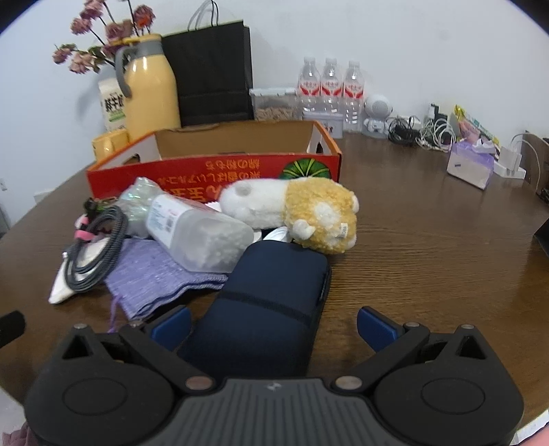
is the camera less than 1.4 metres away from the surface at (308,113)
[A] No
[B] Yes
B
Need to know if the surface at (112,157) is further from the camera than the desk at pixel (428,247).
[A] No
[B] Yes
B
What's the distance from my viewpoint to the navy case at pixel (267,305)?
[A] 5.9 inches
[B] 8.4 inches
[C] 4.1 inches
A
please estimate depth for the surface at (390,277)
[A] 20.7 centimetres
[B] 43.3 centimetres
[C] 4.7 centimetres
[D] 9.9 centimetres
A
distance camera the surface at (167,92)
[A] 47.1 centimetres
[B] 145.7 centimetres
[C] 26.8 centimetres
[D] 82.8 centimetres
A
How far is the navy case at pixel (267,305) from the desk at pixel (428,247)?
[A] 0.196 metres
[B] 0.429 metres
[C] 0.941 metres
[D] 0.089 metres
A
